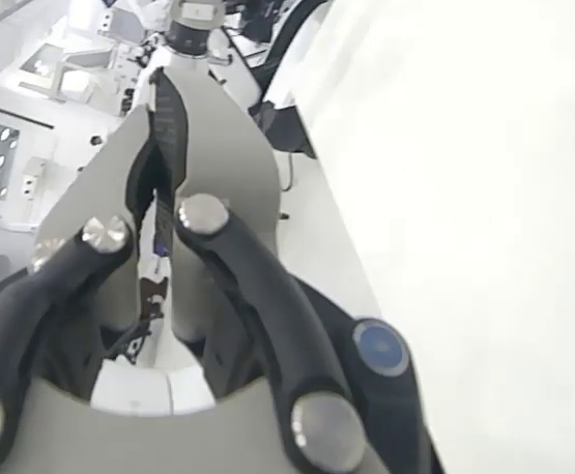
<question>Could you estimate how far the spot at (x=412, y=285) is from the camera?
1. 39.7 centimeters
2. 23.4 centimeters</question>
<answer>1</answer>
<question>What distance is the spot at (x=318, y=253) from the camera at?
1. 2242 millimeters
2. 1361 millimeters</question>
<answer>1</answer>
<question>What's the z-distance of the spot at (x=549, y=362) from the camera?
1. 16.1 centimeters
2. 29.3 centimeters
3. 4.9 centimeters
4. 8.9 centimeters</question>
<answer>2</answer>
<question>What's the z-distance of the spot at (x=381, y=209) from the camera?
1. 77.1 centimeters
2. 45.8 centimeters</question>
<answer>2</answer>
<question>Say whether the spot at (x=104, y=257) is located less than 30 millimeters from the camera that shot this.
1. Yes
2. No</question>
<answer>2</answer>
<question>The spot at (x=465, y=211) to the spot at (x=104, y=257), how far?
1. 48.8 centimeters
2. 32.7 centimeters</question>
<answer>2</answer>
